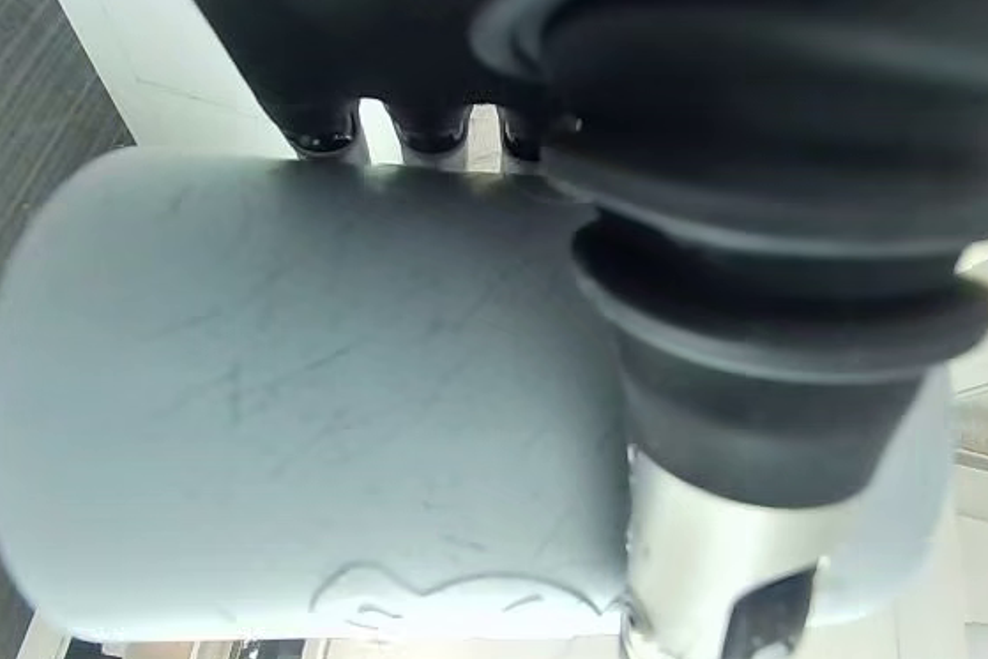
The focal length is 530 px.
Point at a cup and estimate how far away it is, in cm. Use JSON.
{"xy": [308, 394], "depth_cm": 7.5}
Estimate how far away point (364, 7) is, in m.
0.059
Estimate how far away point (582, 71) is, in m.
0.051
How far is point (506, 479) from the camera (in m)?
0.078
